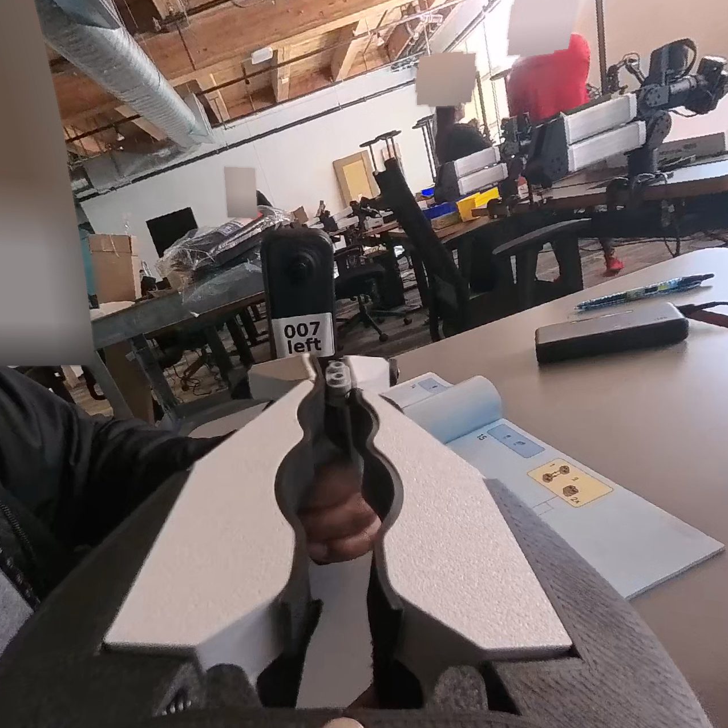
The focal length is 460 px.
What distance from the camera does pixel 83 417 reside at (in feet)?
1.363

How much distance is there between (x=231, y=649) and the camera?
2.32 inches

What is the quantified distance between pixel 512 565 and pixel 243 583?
4.4 cm

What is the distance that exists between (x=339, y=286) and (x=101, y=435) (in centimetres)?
330.5

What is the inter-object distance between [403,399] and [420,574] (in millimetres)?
445

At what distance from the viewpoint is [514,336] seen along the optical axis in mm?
590

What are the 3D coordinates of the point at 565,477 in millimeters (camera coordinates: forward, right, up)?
(313, 138, -80)

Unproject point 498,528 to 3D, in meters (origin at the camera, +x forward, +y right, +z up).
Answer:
(0.082, 0.025, -0.030)

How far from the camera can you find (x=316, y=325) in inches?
12.08

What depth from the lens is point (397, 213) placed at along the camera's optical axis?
1513mm

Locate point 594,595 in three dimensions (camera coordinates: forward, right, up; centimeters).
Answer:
(7.0, 3.7, -3.7)

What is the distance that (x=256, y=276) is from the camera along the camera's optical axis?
1.792 m

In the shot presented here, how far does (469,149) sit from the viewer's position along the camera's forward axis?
2.172m

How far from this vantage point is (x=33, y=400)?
36.7 centimetres

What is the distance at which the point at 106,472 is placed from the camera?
38.6 cm
